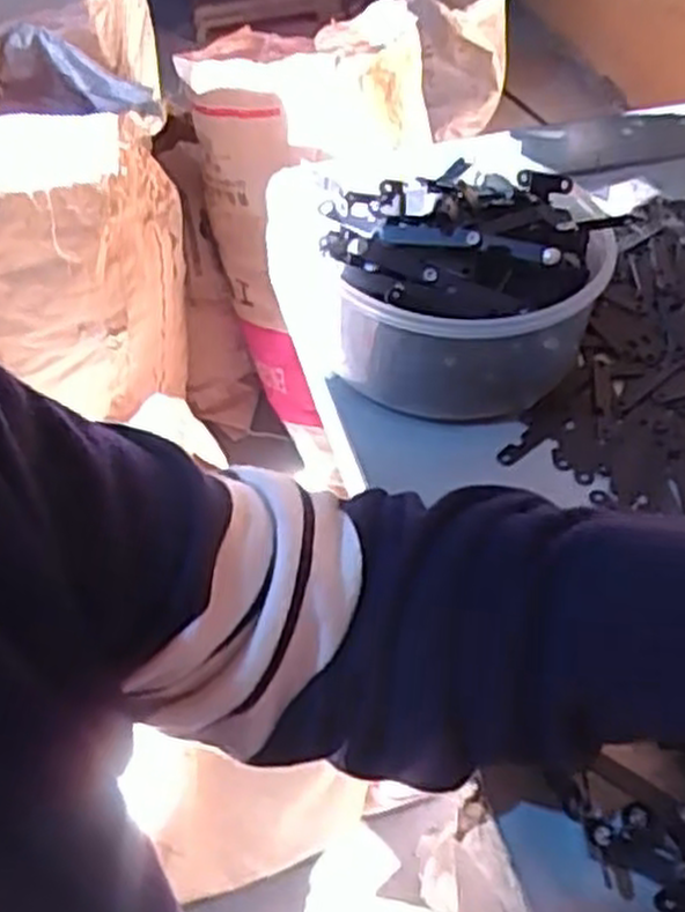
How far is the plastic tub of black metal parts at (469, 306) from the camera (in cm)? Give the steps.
Edges: (319, 249), (618, 249)
Actual size ≈ 15.2 cm
Size in the image = 618 - 319 = 299 px
Focal length ≈ 910 px
Depth = focal length · actual size / size in the image = 910 · 15.2 / 299 = 46.3 cm
